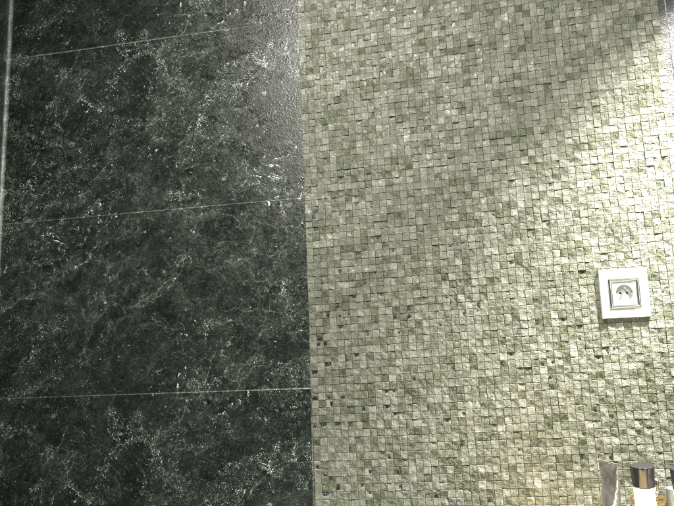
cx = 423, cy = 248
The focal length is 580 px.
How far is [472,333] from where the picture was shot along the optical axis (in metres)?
1.56

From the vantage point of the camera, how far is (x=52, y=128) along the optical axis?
1872 mm

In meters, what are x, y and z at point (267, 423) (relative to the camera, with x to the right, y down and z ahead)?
(-0.44, 0.49, 1.63)

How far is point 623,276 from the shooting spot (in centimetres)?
150

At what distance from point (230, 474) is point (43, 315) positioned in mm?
784

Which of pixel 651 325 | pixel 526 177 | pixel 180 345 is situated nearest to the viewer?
pixel 651 325

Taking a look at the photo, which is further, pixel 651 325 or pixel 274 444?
pixel 274 444

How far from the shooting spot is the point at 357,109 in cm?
170

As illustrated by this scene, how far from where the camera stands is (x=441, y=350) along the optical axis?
5.15 feet

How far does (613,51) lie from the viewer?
5.22ft

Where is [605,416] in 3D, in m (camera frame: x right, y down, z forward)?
(0.47, 0.43, 1.48)

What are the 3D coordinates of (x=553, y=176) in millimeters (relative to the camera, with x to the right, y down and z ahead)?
(357, -199, 1578)

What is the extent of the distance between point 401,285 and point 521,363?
1.27ft

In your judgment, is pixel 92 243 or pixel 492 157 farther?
pixel 92 243

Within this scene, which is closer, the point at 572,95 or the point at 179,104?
the point at 572,95

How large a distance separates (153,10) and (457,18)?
1.00 m

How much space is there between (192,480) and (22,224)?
0.99 m

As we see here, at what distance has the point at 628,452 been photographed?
57.4 inches

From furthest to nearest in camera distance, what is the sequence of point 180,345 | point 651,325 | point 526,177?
point 180,345 > point 526,177 > point 651,325

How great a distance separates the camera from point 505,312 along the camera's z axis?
5.09ft

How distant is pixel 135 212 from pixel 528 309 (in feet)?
4.04

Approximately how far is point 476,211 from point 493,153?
6.7 inches

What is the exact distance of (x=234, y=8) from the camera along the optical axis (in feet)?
5.96
